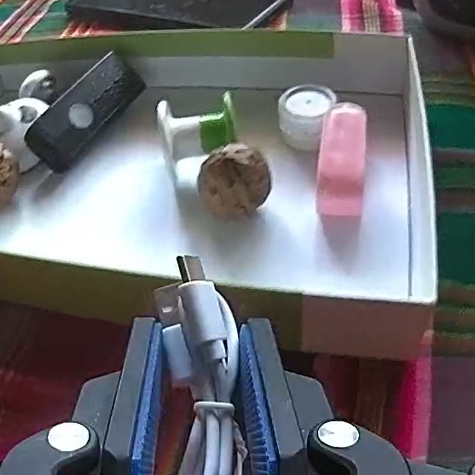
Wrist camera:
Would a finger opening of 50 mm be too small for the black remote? No
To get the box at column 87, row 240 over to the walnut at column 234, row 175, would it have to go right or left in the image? Right
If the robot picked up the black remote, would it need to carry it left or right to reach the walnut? Right
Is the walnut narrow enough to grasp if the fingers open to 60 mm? Yes
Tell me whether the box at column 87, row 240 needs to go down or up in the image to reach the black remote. Up
